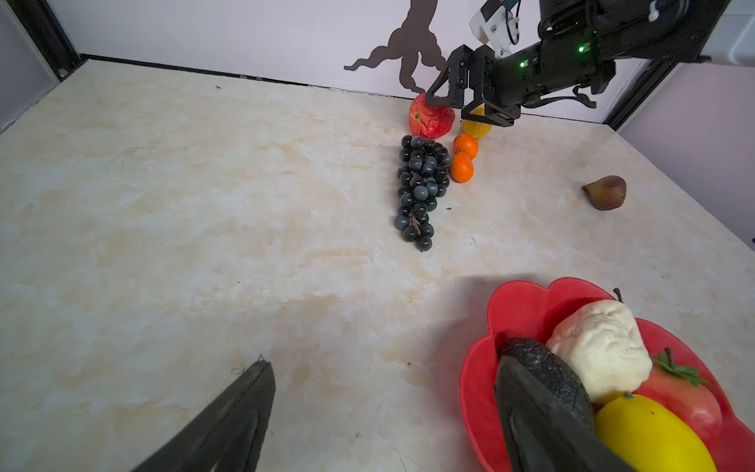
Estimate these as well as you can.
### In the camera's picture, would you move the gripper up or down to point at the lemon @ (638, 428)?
down

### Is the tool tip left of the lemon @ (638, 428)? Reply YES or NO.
YES

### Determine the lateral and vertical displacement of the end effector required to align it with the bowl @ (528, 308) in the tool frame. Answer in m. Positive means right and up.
[+0.145, -0.097]

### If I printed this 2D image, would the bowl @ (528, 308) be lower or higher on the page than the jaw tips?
higher

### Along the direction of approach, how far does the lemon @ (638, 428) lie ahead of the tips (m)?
0.042

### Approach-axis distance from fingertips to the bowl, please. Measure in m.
0.135

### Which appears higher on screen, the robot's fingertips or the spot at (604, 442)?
the robot's fingertips

